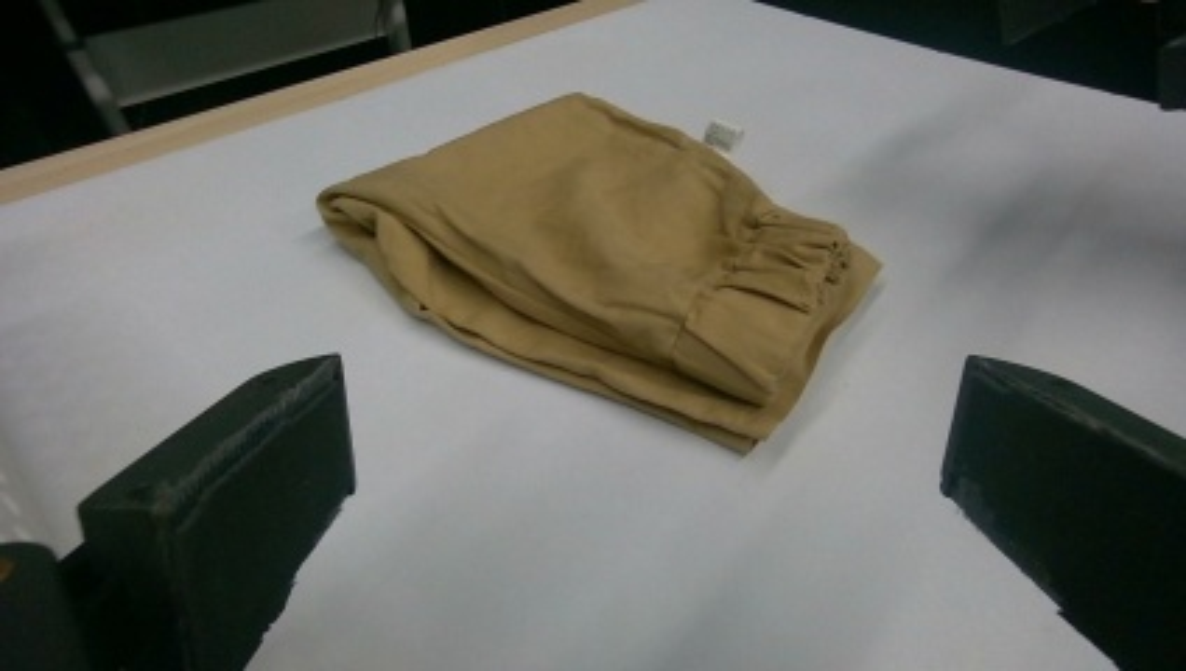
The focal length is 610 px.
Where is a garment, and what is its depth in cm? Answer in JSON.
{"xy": [602, 264], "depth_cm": 23.9}
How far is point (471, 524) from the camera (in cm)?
19.3
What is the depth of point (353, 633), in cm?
16.9
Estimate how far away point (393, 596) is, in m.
0.176
